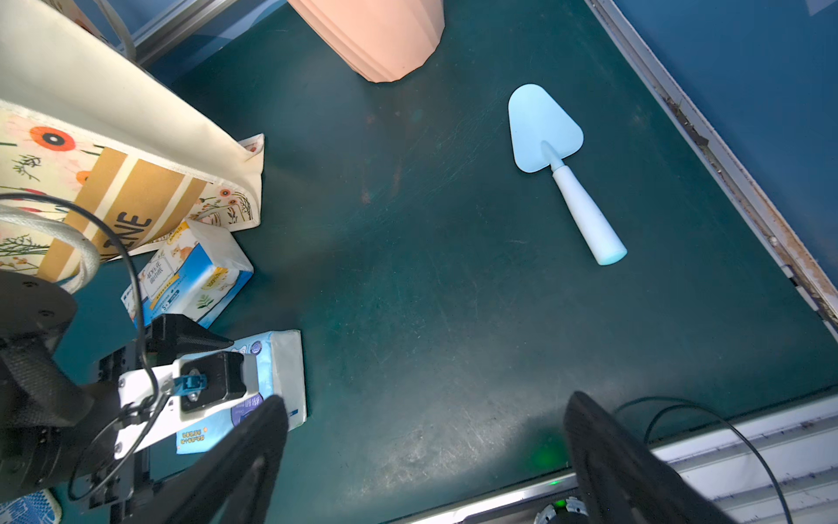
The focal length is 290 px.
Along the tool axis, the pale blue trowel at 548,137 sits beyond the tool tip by 28.4 cm.
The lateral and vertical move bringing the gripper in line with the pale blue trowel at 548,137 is 14.2 cm to the right and 4.4 cm up.
